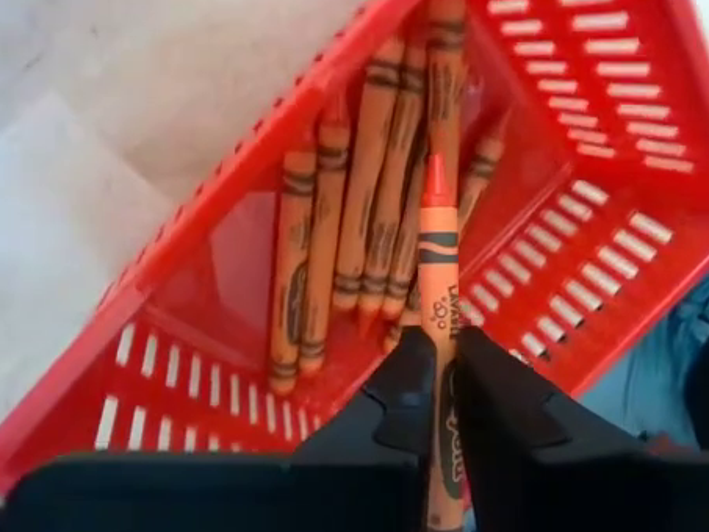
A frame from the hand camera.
Input: Work out whether the part-filled red basket at (631, 136) or the orange crayon at (439, 315) is the more distant one.
Output: The part-filled red basket.
Input: Work out whether point (293, 379) or point (673, 85) is the more distant one.
Output: Point (293, 379).
Input: Work out whether point (462, 127) or point (116, 13) is the more distant one.
Output: Point (462, 127).
Input: What depth would a depth sensor at the camera report for point (536, 237) in inches?
Output: 6.8 inches.
Input: Estimate the distance between the camera and point (365, 287). (Unit: inches)
Output: 6.4 inches.
Input: Determine the distance from the orange crayon at (439, 315) to the part-filled red basket at (631, 136). (Unit: inches)
Output: 3.4 inches.
Input: Looking at this photo, what's the depth of point (540, 216) in inches?
Output: 6.9 inches.
